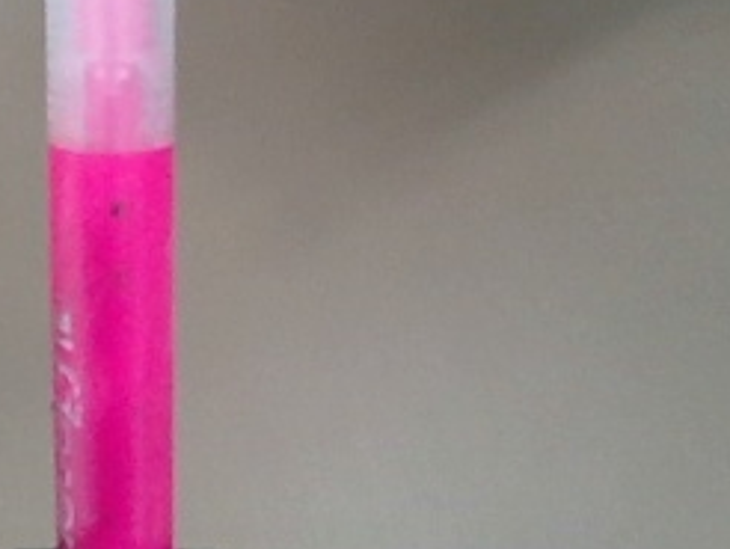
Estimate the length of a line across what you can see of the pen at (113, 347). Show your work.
Actual size ≈ 1.4 cm
Edge pixels: (54, 347), (176, 347)
Size in the image = 176 − 54 = 122 px
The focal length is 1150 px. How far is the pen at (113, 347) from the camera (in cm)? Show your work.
Depth = focal length × actual size / size in the image = 1150 × 1.4 / 122 = 13.2 cm
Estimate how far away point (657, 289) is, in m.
0.310
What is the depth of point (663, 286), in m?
0.310
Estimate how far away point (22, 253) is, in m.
0.297
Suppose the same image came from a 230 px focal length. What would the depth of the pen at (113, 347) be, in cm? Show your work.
Depth = focal length × actual size / size in the image = 230 × 1.4 / 122 = 2.6 cm
